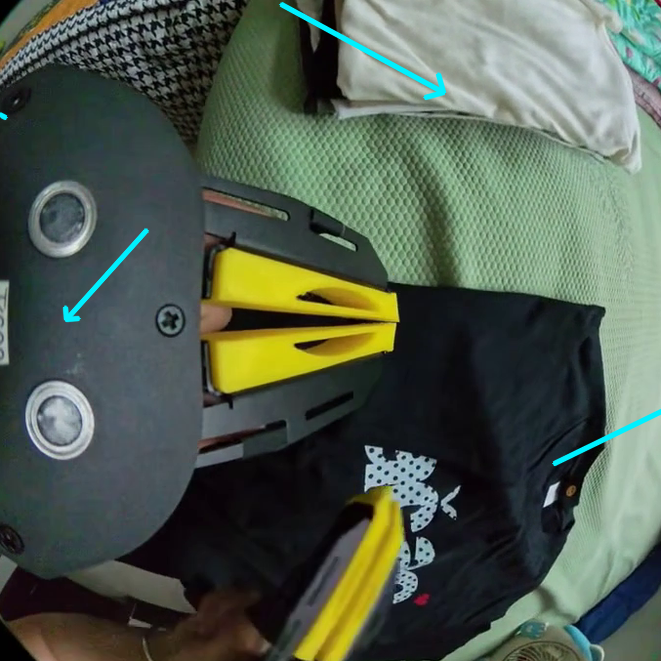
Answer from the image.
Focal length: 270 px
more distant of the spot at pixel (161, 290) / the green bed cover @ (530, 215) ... the green bed cover @ (530, 215)
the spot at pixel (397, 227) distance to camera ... 25 cm
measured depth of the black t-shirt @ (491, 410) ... 25 cm
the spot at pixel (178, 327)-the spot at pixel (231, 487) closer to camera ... the spot at pixel (178, 327)
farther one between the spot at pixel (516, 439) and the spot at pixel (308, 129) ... the spot at pixel (516, 439)
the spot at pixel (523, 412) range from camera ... 26 cm
